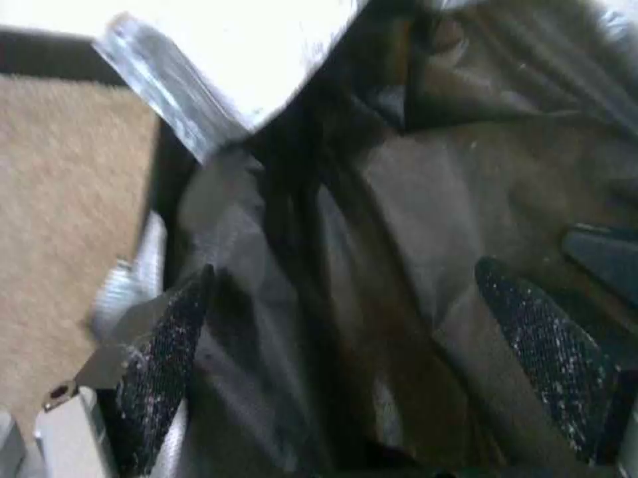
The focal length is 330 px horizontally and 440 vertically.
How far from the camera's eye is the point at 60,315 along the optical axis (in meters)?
0.351

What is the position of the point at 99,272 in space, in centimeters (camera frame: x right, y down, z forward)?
(-25.9, 2.6, 37.5)

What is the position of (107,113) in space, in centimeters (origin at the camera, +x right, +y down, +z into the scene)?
(-29.2, -13.3, 43.9)

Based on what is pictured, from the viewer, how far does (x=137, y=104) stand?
45.5 centimetres

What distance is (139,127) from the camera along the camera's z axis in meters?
0.445

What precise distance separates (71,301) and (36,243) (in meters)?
0.069

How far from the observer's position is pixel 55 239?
37.3cm

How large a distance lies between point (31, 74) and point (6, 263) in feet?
0.663

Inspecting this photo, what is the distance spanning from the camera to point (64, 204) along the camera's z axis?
15.28 inches

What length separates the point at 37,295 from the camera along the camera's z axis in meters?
0.351

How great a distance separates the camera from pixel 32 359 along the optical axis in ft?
1.087

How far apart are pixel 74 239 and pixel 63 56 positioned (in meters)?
0.191

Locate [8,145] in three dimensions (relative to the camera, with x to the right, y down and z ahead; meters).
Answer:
(-0.382, -0.089, 0.391)

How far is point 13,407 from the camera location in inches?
12.38

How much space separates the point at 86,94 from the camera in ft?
1.440

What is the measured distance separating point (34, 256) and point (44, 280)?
1.01 inches
